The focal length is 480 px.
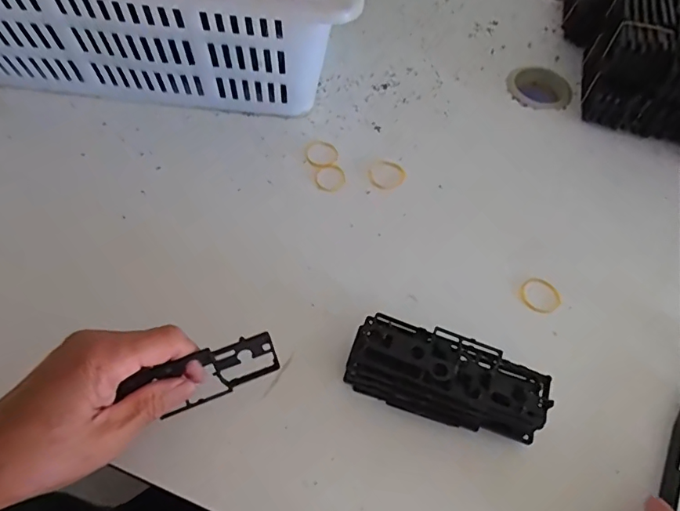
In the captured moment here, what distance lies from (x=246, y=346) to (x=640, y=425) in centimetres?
28.1

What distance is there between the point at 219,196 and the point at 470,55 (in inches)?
13.43

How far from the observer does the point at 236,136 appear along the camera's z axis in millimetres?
462

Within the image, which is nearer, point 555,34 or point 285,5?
point 285,5

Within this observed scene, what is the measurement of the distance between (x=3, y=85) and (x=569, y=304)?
22.22 inches

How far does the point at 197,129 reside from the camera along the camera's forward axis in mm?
463

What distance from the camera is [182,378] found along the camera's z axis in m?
0.283

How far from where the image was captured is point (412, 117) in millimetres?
495

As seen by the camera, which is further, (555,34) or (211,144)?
(555,34)

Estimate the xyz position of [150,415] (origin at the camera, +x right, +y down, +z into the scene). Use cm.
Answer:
(-10.6, 9.0, 26.8)

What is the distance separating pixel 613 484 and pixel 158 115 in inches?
18.99

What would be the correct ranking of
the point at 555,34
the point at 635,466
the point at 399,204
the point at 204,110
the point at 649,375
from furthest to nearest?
the point at 555,34, the point at 204,110, the point at 399,204, the point at 649,375, the point at 635,466

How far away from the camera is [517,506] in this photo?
1.008ft

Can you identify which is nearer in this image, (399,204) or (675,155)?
(399,204)

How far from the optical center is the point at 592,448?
33.1 cm

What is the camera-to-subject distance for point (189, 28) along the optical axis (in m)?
0.385

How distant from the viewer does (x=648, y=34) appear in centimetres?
44.3

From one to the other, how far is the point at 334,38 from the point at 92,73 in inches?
10.02

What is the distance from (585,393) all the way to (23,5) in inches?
20.67

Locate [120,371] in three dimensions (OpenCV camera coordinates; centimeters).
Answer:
(-11.5, 6.0, 25.0)

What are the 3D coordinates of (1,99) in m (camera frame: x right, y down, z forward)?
(-0.347, -0.160, 0.491)

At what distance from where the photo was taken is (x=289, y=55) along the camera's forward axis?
408 mm

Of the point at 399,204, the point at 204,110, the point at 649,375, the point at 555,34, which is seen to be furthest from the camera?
the point at 555,34
